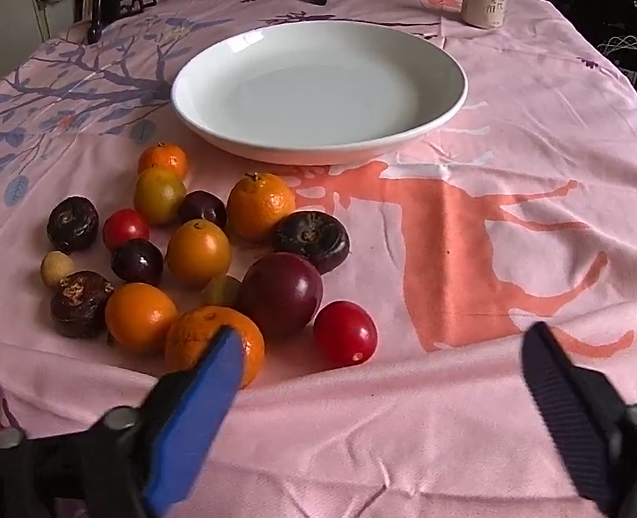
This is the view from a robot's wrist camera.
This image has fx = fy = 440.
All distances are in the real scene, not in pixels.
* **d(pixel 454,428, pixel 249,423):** 8.8 cm.
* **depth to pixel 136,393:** 17.2 cm.
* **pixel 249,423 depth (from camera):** 17.8 cm.
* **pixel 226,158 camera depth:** 32.0 cm.
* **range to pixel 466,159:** 30.7 cm.
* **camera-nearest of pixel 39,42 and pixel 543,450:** Pixel 543,450.
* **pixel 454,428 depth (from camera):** 17.3 cm.
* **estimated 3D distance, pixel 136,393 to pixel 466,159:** 26.9 cm.
